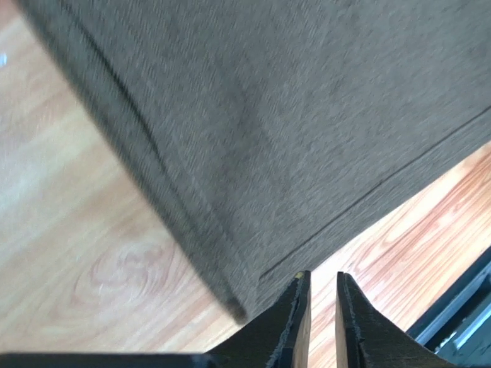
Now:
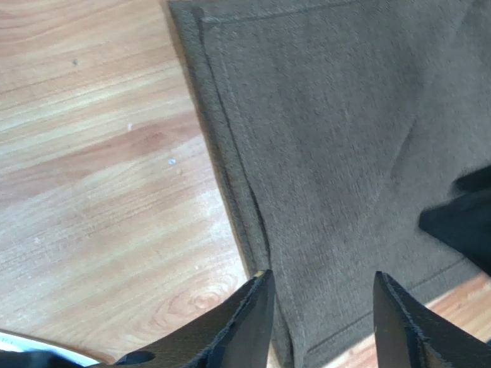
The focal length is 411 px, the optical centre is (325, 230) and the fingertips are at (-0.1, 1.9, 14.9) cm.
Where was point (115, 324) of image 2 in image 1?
[19, 319]
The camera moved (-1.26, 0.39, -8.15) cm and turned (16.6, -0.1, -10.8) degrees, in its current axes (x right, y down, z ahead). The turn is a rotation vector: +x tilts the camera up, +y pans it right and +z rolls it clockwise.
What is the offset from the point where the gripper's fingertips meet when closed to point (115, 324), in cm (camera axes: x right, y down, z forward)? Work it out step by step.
In image 1: (19, 319)
Lens distortion: small
With the camera's turn undone = (19, 319) rotated by (-16.6, 0.1, 10.8) degrees = (-32, 387)
Shift in x = -32 − 115 = -147 px
Pixels from centre = -32 − 325 = -357 px
Depth = (focal length × move right − pixels from centre × move ahead) ÷ shift = (411 × (-1.26) − (-357) × (-8.15)) ÷ (-147) = (-517.86 − 2909.55) ÷ (-147) = -3427.41 ÷ (-147) = 23.3 cm
Right of the camera = (x − centre x) × depth ÷ focal length = (115 − 325) × 23.3 ÷ 411 = -11.9 cm
Down from the camera = (y − centre y) × depth ÷ focal length = (324 − 230) × 23.3 ÷ 411 = 5.3 cm
From the fingertips = (right, down, depth) − fingertips = (-11.9, 5.3, 23.3) − (-0.1, 1.9, 14.9) = (-11.8, 3.4, 8.4) cm
Between the fingers? no
